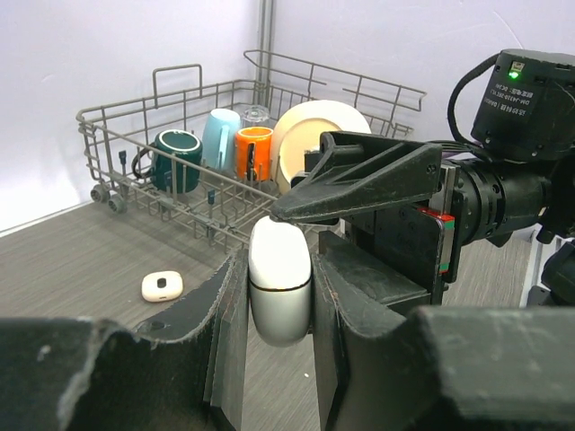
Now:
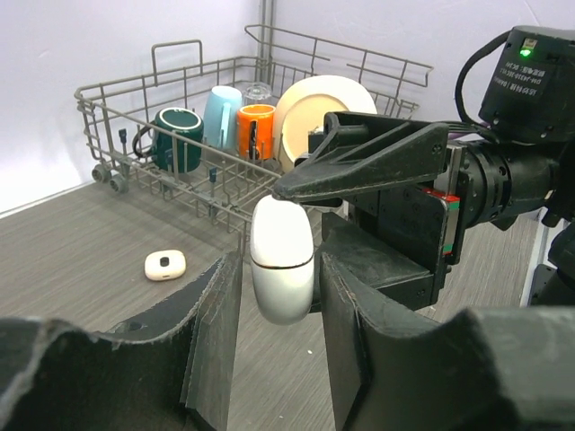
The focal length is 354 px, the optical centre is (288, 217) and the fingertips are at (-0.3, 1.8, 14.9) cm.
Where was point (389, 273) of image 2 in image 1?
[386, 292]
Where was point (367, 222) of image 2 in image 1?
[363, 240]
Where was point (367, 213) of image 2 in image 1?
[363, 231]
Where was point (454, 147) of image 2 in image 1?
[448, 167]
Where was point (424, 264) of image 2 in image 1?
[421, 283]
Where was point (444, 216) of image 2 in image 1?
[440, 235]
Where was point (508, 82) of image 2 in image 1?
[499, 102]
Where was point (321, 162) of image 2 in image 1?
[317, 182]
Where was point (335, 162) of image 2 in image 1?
[331, 182]
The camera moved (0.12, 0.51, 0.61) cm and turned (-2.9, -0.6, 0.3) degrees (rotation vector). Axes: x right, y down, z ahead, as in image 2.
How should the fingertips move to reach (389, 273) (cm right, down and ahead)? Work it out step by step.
Match in image 1: (386, 292)
Lens distortion: small
Without the rotation = (386, 292) rotated by (2.9, 0.6, -0.3) degrees = (389, 273)
Disparity in x = 389 - 389 = 0 px, too small to triangulate
Depth by eye ≈ 17.4 cm
Right of the camera = (x - centre x) * depth / focal length = (389 - 288) * 17.4 / 354 = 5.0 cm
Down from the camera = (y - centre y) * depth / focal length = (273 - 217) * 17.4 / 354 = 2.8 cm
From the fingertips = (right, down, depth) - fingertips = (5.0, 2.8, 17.4) - (-0.3, 1.8, 14.9) = (5.3, 1.0, 2.5) cm
Would the fingertips close on that exact spot? no
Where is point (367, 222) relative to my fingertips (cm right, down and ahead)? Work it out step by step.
Match in image 1: (363, 240)
Lens distortion: small
Without the rotation = (363, 240) rotated by (2.9, 0.6, -0.3) degrees = (367, 222)
Disparity in x = 367 - 367 = 0 px, too small to triangulate
Depth by eye ≈ 22.3 cm
Right of the camera = (x - centre x) * depth / focal length = (367 - 288) * 22.3 / 354 = 5.0 cm
Down from the camera = (y - centre y) * depth / focal length = (222 - 217) * 22.3 / 354 = 0.3 cm
From the fingertips = (right, down, depth) - fingertips = (5.0, 0.3, 22.3) - (-0.3, 1.8, 14.9) = (5.3, -1.5, 7.4) cm
Would the fingertips close on that exact spot? no
